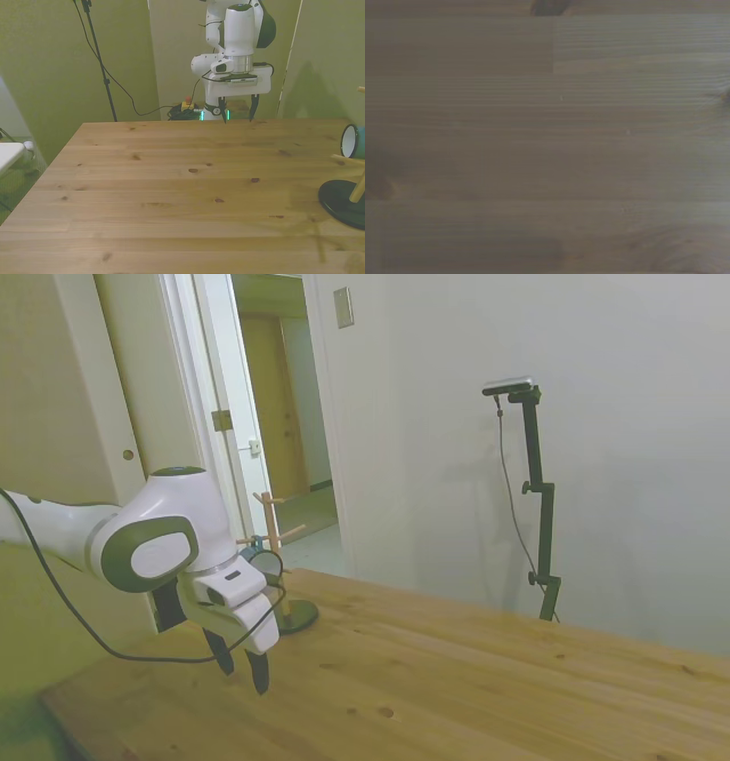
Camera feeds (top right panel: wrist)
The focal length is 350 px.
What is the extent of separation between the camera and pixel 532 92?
0.311 meters
